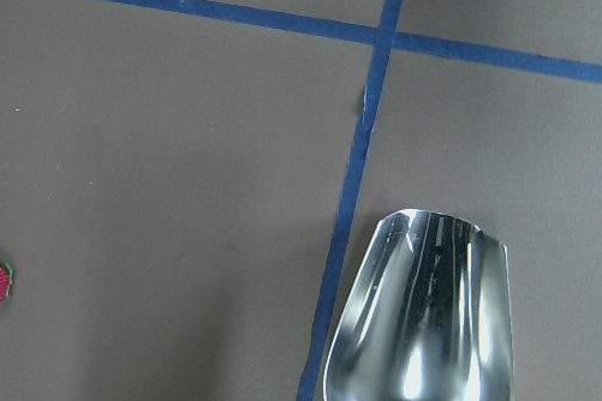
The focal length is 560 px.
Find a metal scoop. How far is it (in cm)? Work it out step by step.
Location: (417, 383)
Edges: (325, 373), (512, 373)
Size in pixels = 512 - 325 = 187 px
Real size ≈ 10.2 cm
Distance = focal length · real size / size in pixels = 560 · 10.2 / 187 = 30.5 cm
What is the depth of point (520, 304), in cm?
32.3
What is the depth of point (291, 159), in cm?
33.2
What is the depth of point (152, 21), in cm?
33.8
